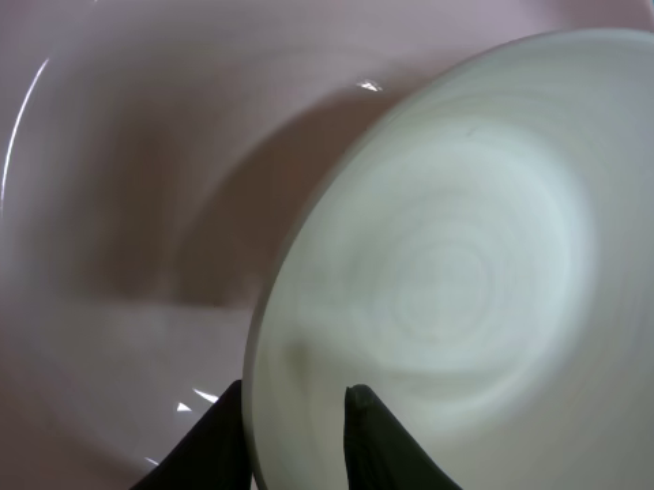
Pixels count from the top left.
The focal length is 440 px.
please estimate depth for the surface at (229, 95)
Reply in plain English.
About 10.6 cm from the camera.
Between the surface at (251, 245) and the surface at (303, 113), what's the distance? Reply in plain English.
Straight line: 3.6 cm.
What depth does the camera see the surface at (128, 279) at? Reply in plain English.
10.9 cm or so.
If I'm looking through this camera, how far away is the surface at (499, 157)? Reply in plain English.
It's roughly 11.4 cm from the lens.
Let me check the distance from the surface at (304, 256) to the surface at (190, 170). Reply in plain English.
Roughly 3.5 cm.
